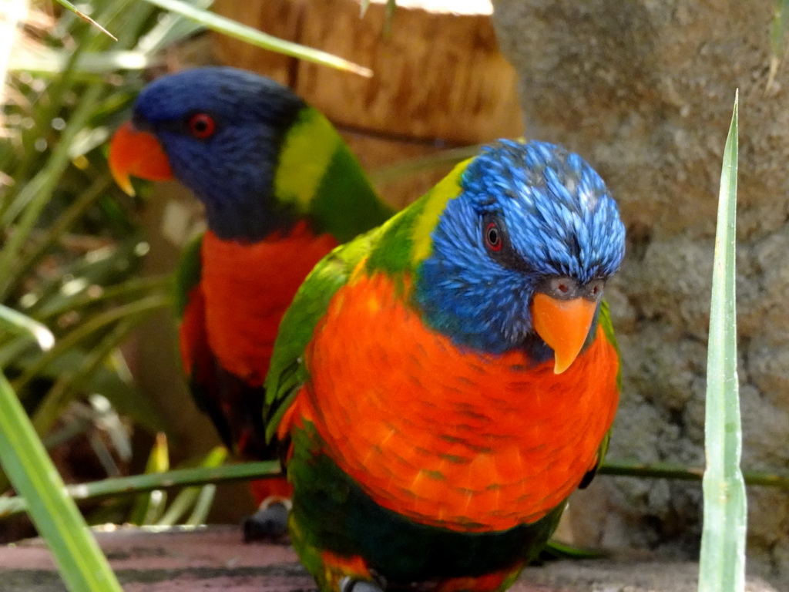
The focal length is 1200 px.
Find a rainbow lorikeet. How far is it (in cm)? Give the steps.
Location: (249, 222)
Endpoints: (239, 70), (261, 496)
Size in the image = sqrt((261 - 239)^2 + (496 - 70)^2) = 427 px
Actual size: about 14.5 cm
Distance = focal length * actual size / size in the image = 1200 * 14.5 / 427 = 40.7 cm
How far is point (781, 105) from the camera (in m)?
0.321
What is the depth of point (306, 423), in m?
0.302
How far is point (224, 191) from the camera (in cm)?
40.6
